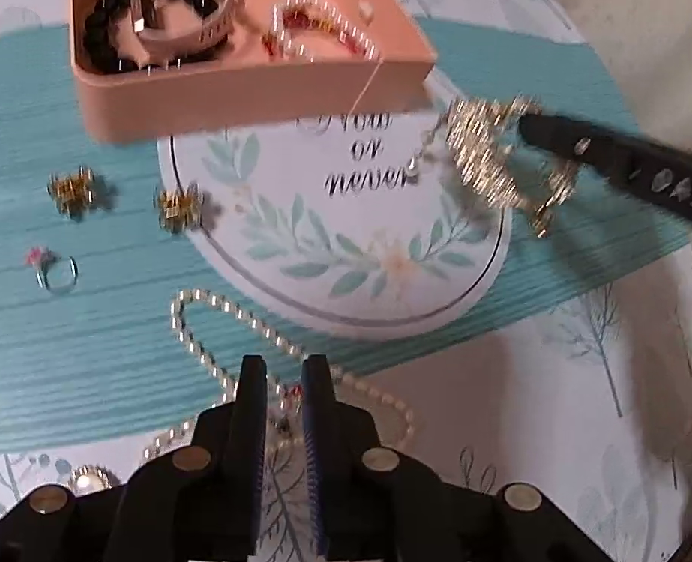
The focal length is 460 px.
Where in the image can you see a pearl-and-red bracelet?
(324, 36)

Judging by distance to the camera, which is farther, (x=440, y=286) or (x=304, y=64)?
(x=440, y=286)

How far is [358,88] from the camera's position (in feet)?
0.728

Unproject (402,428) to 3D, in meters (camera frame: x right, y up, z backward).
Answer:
(0.026, -0.066, -0.199)

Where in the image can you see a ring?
(54, 268)

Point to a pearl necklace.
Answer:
[204,339]

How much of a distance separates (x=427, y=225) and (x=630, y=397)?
188 millimetres

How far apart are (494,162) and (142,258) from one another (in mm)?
160

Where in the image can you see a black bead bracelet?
[118,36]

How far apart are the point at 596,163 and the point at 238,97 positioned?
160mm

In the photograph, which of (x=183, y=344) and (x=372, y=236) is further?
(x=372, y=236)

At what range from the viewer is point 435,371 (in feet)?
0.703

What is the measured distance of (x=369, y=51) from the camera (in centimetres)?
25.5

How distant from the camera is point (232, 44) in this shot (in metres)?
0.233

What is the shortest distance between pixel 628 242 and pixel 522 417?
0.184 m

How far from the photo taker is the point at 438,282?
0.231m

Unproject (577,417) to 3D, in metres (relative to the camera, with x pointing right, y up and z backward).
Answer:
(0.139, -0.081, -0.240)

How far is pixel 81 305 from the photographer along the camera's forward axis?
165 mm

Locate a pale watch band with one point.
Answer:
[189,6]

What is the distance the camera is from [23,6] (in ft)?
0.640

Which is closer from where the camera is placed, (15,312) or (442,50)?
(15,312)

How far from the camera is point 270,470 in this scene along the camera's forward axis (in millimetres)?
174
